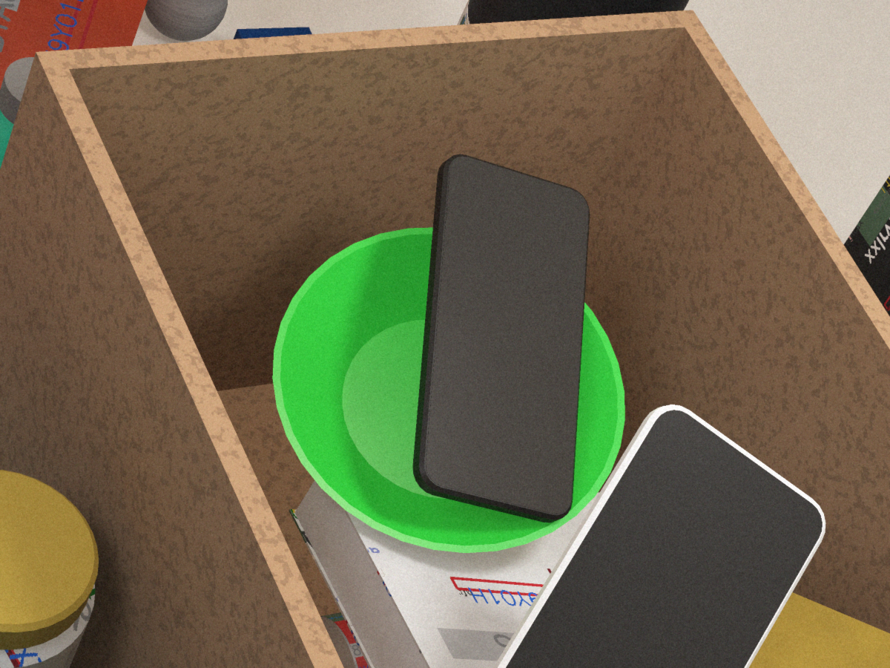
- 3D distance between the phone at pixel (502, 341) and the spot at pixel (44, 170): 7.4 in
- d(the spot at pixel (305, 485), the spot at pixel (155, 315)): 10.8 in
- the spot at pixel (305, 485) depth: 45.0 in
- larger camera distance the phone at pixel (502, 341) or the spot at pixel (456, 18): The spot at pixel (456, 18)
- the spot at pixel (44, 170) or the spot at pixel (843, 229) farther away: The spot at pixel (843, 229)
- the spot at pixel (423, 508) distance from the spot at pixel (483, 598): 1.7 in
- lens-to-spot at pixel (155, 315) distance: 34.8 in
